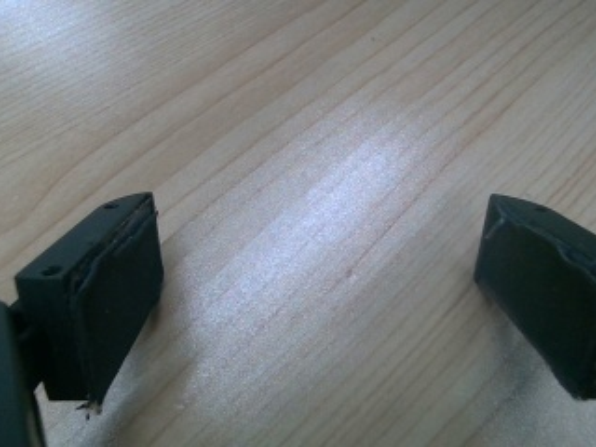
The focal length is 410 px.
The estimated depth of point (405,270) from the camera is 0.106 m.
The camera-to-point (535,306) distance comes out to 0.078 m.
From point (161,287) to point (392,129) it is 0.081 m.
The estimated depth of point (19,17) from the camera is 0.140 m.
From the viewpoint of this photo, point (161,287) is 0.101 m away.
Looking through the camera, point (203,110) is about 0.125 m away.
